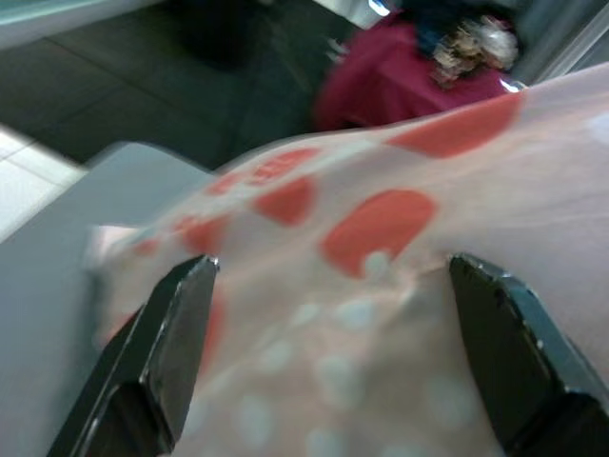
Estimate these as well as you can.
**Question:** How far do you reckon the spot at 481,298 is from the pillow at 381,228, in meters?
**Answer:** approximately 0.046 m

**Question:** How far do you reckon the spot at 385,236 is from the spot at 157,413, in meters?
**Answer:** approximately 0.084 m

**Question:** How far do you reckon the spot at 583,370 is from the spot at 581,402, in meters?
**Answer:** approximately 0.006 m

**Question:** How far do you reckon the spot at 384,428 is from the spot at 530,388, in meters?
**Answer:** approximately 0.040 m

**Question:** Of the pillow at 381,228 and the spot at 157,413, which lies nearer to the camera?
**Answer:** the spot at 157,413

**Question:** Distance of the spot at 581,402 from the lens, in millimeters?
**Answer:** approximately 63 mm

